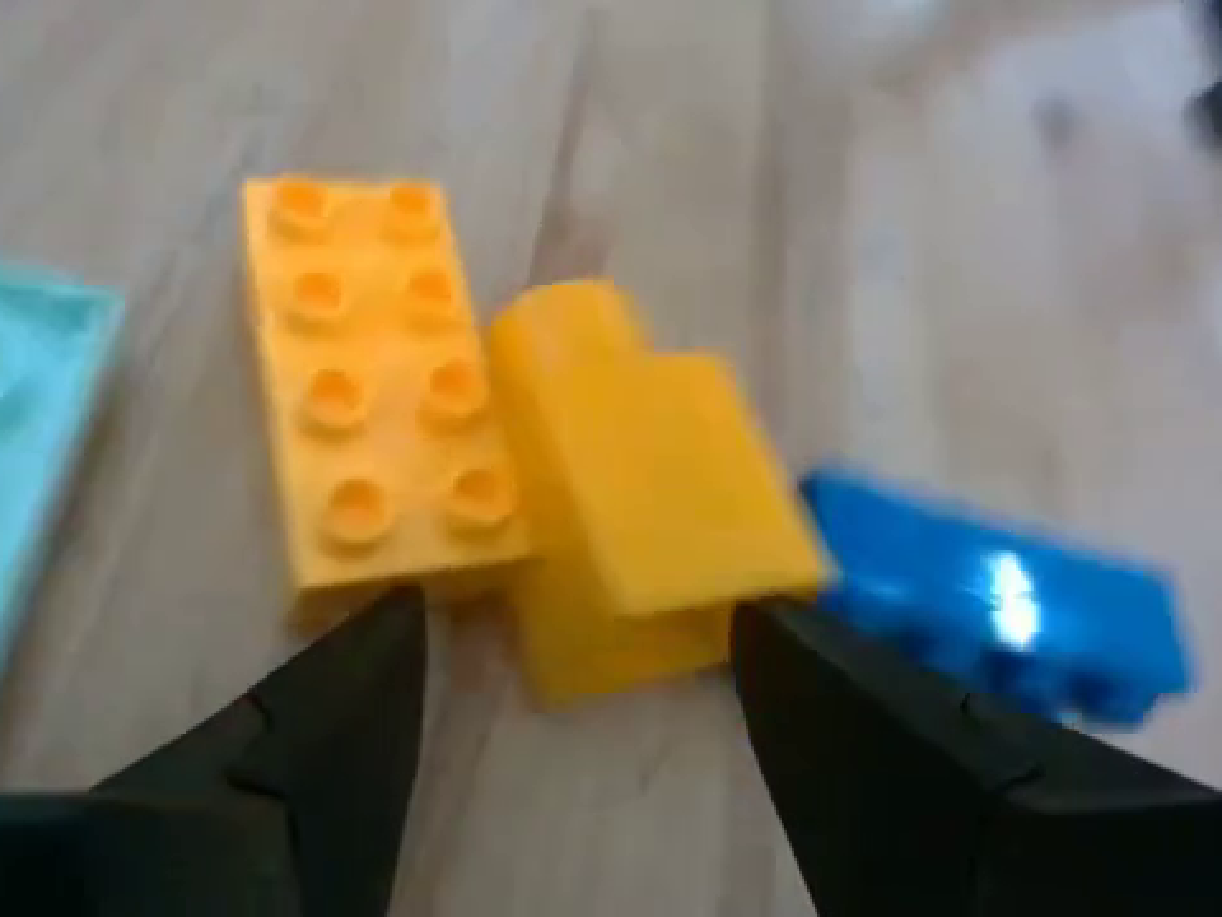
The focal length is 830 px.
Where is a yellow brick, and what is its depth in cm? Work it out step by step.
Pixel: (398, 487)
Opposite edges: (266, 405), (485, 370)
Span in pixels = √((485 - 266)² + (405 - 370)²) = 222 px
True span ≈ 3.0 cm
Distance = focal length × true span / span in pixels = 830 × 3.0 / 222 = 11.2 cm
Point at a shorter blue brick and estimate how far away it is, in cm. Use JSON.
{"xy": [1032, 615], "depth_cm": 12.0}
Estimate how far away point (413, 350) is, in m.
0.12
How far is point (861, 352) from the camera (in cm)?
17.7
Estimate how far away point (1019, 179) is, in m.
0.23
